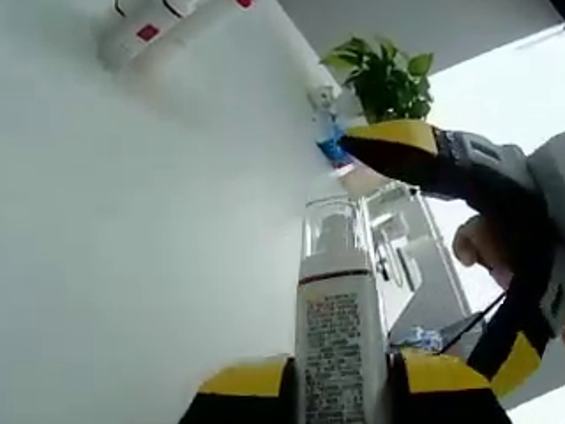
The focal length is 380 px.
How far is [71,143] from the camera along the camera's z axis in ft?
0.747

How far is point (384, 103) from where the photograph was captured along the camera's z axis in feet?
3.157

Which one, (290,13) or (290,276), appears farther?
(290,13)

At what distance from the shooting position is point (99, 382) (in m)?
0.179

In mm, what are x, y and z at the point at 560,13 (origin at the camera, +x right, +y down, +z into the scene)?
(2020, -1471, 1901)

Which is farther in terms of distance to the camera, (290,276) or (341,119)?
(341,119)

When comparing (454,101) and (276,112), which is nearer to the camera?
(276,112)

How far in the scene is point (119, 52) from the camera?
280 mm

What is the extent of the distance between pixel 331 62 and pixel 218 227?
0.932 m

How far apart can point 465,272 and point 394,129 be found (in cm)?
229.7

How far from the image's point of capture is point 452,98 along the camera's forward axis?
88.81 inches

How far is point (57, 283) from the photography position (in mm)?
183

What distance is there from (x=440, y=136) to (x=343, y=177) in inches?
31.51

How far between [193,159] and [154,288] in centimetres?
15.6

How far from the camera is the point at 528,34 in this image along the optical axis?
2.015 metres

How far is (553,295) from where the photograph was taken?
141 mm

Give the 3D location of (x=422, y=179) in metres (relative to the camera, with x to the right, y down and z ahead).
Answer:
(0.067, -0.015, 0.170)
